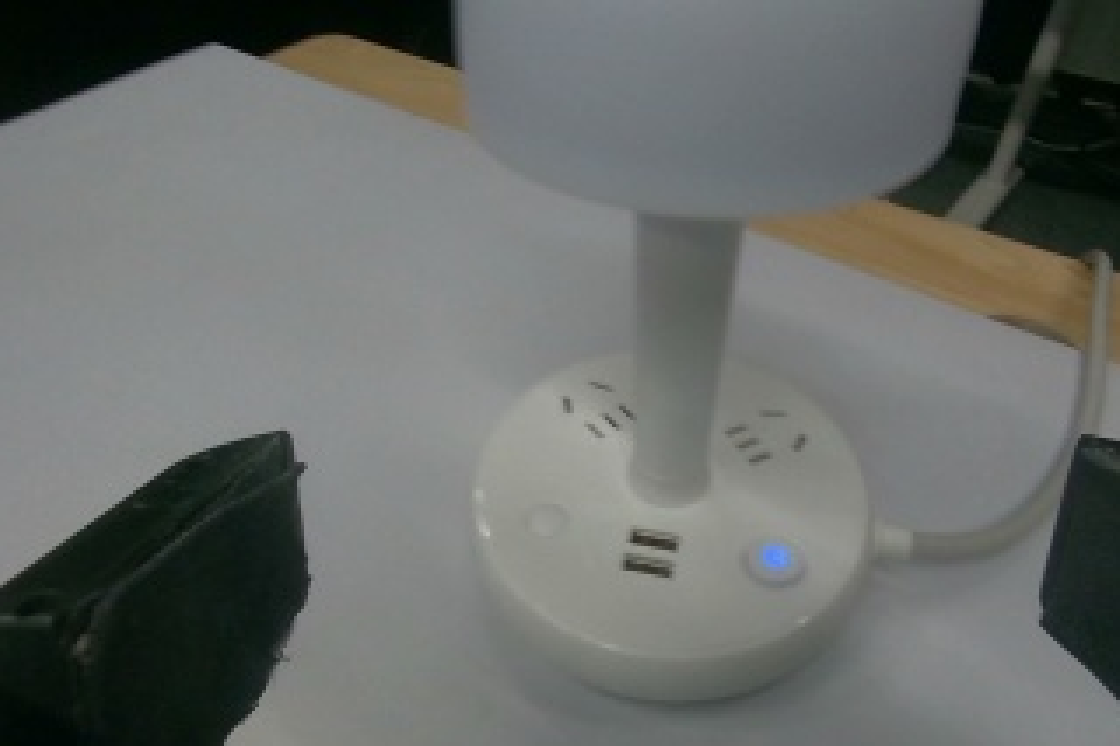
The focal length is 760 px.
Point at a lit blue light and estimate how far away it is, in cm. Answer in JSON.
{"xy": [768, 562], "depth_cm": 20.0}
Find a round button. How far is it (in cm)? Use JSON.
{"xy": [547, 523], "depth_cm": 21.3}
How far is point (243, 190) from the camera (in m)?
0.395
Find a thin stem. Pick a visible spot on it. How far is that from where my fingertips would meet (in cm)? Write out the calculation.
Where the fingertips would meet: at (654, 464), depth: about 11.2 cm
Thin stem: at (680, 351), depth: about 17.8 cm
Ahead = object depth - fingertip depth = 17.8 - 11.2 = 6.6 cm
Right of the fingertips: about 1.1 cm
Down from the fingertips: about -2.2 cm
Total distance = sqrt(ahead^2 + right^2 + down^2) = sqrt(6.6^2 + 1.1^2 + (-2.2)^2) = 7.0 cm
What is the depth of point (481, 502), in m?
0.219
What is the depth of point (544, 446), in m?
0.232
